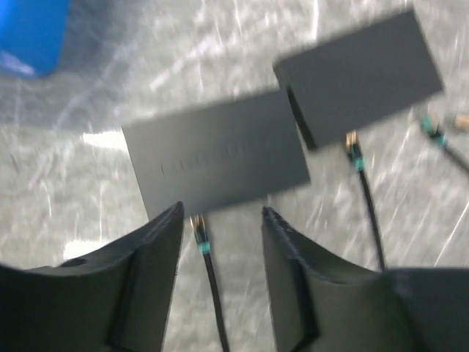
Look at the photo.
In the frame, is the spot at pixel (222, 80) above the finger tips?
yes
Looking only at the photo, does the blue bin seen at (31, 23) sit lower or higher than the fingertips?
higher
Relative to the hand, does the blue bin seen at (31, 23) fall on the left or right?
left
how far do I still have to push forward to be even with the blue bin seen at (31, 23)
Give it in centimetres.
roughly 13.8 cm
